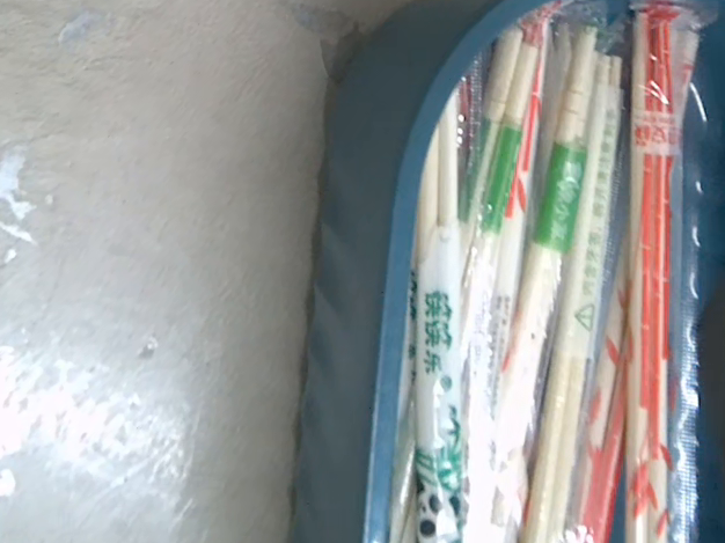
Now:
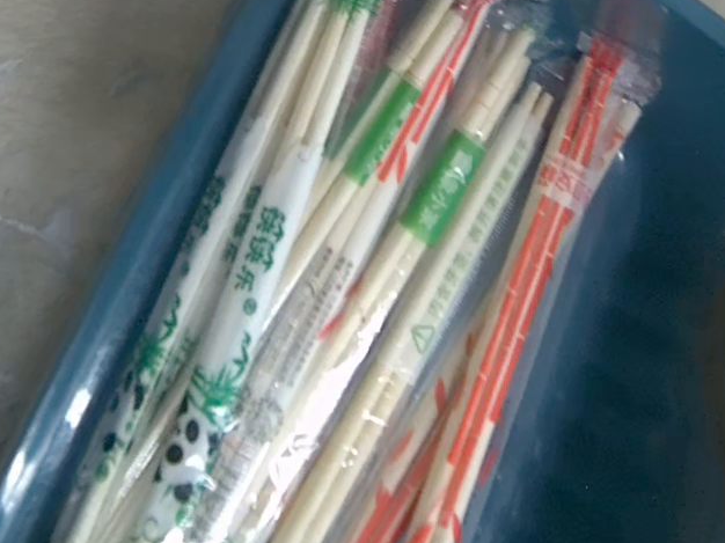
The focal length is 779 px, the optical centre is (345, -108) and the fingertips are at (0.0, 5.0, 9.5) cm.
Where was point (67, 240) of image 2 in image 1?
[17, 192]
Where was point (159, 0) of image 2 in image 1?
out of view
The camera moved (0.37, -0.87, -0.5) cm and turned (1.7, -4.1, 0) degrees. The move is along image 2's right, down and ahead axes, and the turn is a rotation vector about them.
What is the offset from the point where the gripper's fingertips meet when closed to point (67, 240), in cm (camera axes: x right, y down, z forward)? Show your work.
Match in image 1: (17, 192)
Lens distortion: small, but non-square pixels can throw off triangulation
Estimated depth ≈ 19.5 cm
Right of the camera ≈ -6.9 cm
Down from the camera ≈ 8.2 cm
From the fingertips = (right, down, depth) − fingertips = (-6.9, 8.2, 19.5) − (0.0, 5.0, 9.5) = (-6.9, 3.2, 10.0) cm
Between the fingers? no
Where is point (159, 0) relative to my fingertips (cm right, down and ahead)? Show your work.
Match in image 1: out of view, so can't triangulate
Estimated depth ≈ 20.5 cm
Right of the camera = (x − centre x) × depth / focal length = (159 − 345) × 20.5 / 779 = -4.9 cm
Down from the camera = (y − centre y) × depth / focal length = (0 − (-108)) × 20.5 / 779 = 2.8 cm
From the fingertips = (right, down, depth) − fingertips = (-4.9, 2.8, 20.5) − (0.0, 5.0, 9.5) = (-4.9, -2.2, 11.0) cm
Between the fingers? no
